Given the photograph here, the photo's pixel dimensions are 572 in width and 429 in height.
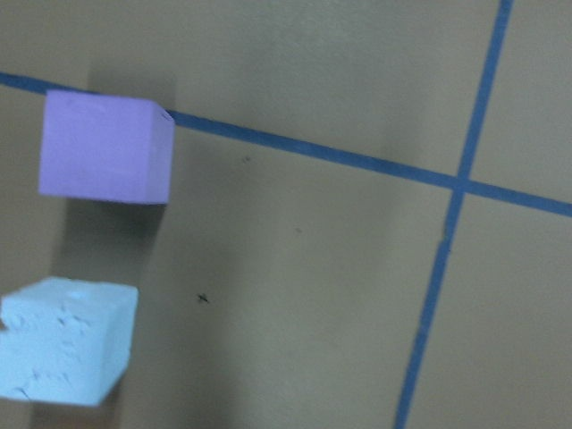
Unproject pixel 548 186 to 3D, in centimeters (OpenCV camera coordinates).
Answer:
(19.8, -2.0, 31.3)

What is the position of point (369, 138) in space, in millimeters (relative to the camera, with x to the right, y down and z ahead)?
(61, -55, 304)

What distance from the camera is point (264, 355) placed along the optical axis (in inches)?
11.99

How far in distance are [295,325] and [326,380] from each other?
48mm

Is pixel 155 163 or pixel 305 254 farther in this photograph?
pixel 305 254

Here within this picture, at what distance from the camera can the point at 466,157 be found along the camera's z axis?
1.012 ft

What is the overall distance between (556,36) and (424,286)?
0.213 metres

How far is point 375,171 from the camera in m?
0.305

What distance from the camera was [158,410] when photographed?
30.1cm

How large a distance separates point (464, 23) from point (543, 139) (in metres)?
0.106

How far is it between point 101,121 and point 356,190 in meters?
0.175

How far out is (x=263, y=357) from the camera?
30.5 cm

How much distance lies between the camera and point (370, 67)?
302 mm

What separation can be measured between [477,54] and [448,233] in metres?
0.135

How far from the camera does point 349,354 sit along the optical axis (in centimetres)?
30.8

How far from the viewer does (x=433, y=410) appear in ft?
1.030

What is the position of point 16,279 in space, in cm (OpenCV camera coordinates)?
(-19.2, 4.7, 29.2)

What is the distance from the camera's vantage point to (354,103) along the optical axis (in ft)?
0.991

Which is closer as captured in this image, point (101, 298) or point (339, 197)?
point (101, 298)

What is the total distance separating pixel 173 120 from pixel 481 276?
254 millimetres
